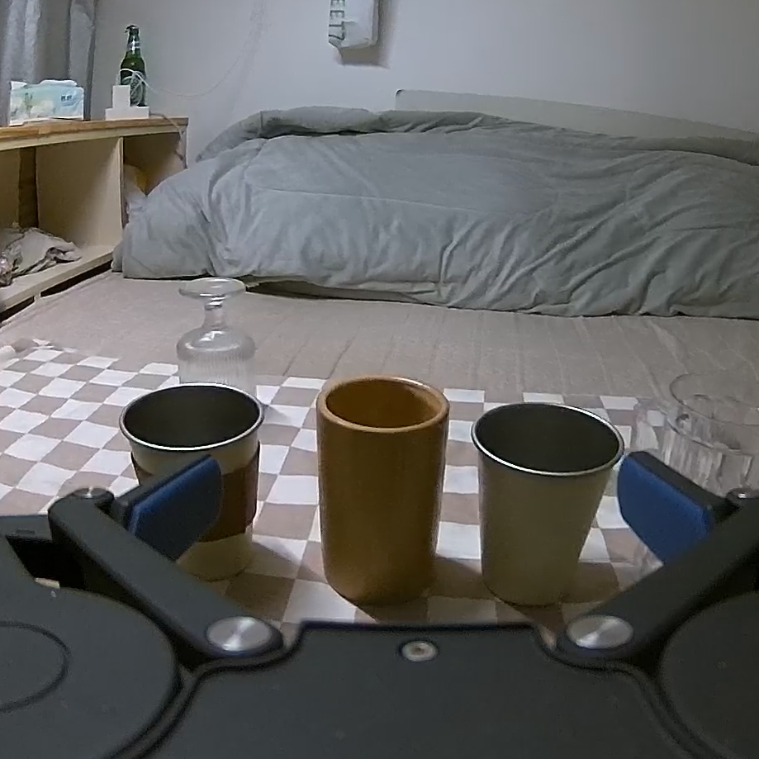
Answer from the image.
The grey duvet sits 1.214 m from the camera.
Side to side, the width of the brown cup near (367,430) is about 0.066 m.
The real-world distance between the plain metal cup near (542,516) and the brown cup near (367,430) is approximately 0.103 m.
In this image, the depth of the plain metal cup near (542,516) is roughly 0.308 m.
